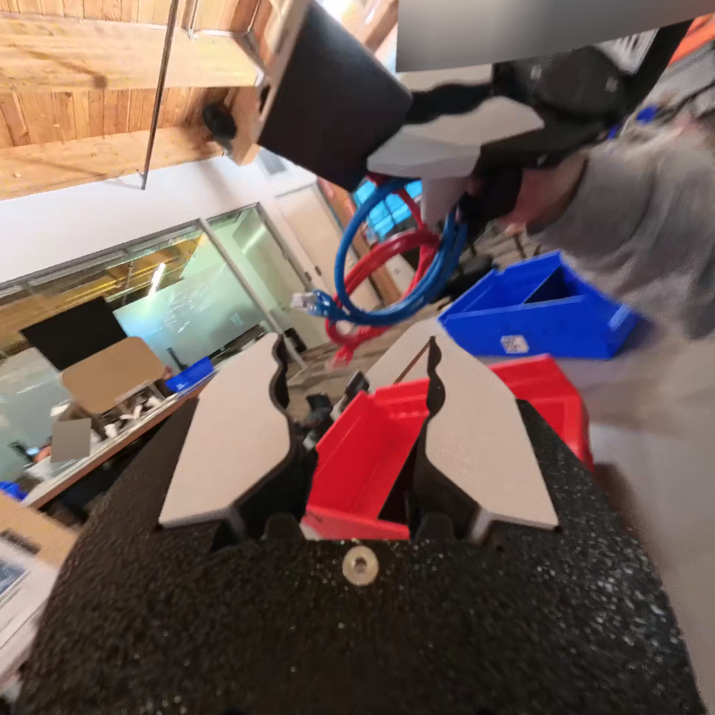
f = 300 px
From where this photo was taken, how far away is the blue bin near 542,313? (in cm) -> Roughly 43.1 cm.
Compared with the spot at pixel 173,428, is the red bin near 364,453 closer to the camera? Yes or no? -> no
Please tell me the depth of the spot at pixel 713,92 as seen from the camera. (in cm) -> Approximately 357.8 cm.
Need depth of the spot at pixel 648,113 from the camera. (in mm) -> The depth is 2412 mm.
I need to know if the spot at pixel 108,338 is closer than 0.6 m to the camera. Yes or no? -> no
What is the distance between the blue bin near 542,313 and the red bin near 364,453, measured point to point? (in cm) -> Estimated: 33.1 cm.
